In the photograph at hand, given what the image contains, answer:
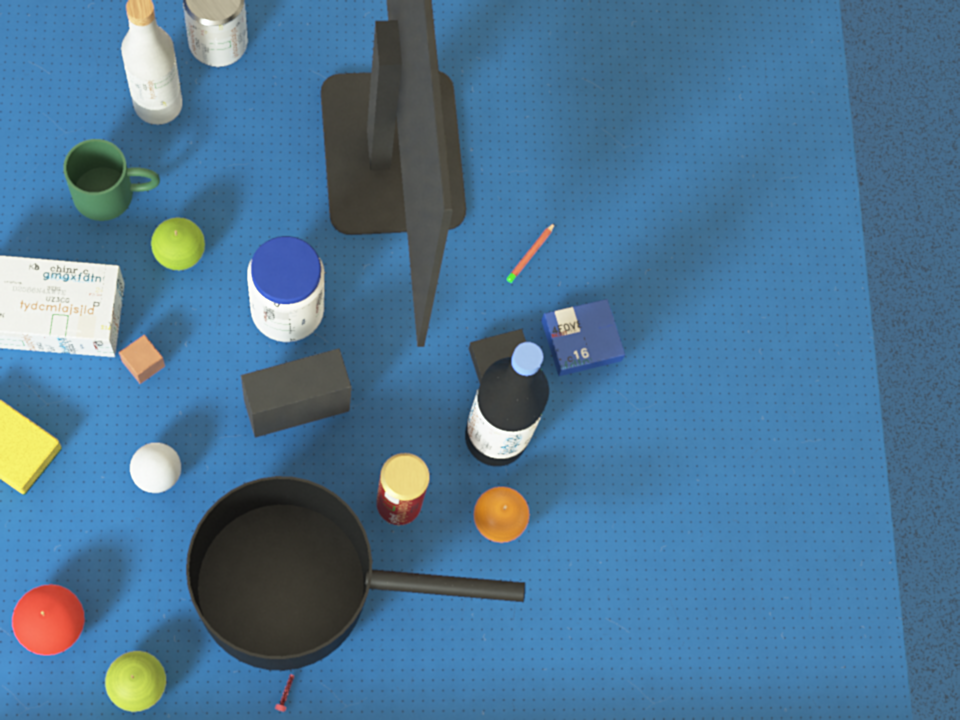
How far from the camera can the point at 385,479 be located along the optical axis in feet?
5.843

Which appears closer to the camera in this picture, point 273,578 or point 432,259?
point 432,259

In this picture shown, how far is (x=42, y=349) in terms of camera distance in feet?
6.300

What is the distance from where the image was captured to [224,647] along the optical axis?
70.32 inches

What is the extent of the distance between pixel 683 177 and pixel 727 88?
145 mm

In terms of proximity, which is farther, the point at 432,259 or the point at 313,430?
the point at 313,430

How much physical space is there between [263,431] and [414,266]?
0.282 meters

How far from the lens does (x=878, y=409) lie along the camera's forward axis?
2.008 m

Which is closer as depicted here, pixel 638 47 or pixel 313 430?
pixel 313 430

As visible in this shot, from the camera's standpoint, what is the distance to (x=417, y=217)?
1.722 m

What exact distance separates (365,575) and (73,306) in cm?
46.0

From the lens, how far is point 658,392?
6.519 ft

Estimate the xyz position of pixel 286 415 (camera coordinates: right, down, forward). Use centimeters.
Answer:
(-22.2, 6.4, 187.2)

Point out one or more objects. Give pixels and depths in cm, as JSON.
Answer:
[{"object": "ball", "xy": [155, 467], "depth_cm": 183.9}, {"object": "mug", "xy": [103, 179], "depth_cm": 199.8}]

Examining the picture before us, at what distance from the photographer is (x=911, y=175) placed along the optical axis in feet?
9.417

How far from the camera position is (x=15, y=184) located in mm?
1989

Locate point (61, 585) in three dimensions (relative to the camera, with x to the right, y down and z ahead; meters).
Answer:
(-0.473, 0.255, 1.843)

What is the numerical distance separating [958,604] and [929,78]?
0.953 meters
